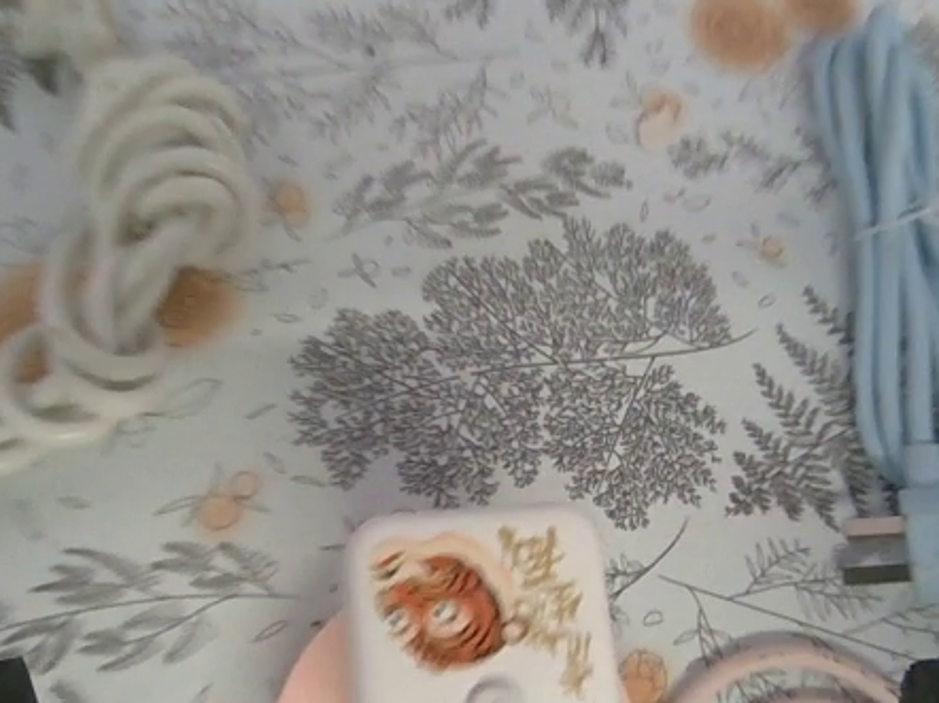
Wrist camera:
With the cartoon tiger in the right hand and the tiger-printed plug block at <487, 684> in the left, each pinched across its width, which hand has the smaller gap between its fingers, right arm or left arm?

Right arm.

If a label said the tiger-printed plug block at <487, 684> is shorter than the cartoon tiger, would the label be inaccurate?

Yes.

